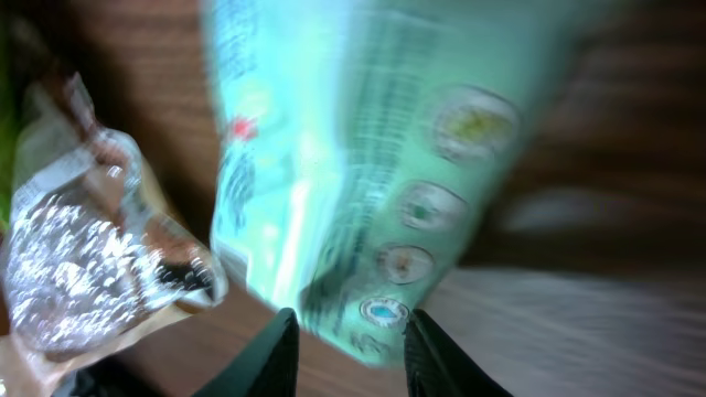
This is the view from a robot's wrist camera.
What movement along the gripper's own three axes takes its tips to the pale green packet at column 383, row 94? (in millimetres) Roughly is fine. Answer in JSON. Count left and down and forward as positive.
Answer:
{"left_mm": -8, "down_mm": -58, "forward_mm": 14}
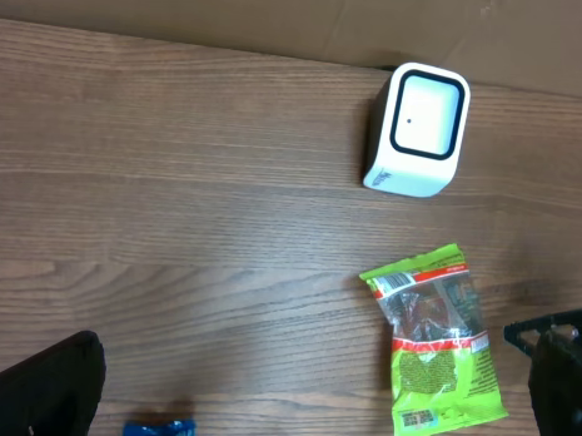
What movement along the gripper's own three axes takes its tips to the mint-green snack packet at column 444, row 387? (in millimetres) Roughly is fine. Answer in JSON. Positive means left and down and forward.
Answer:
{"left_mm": -127, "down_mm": 247, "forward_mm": 202}
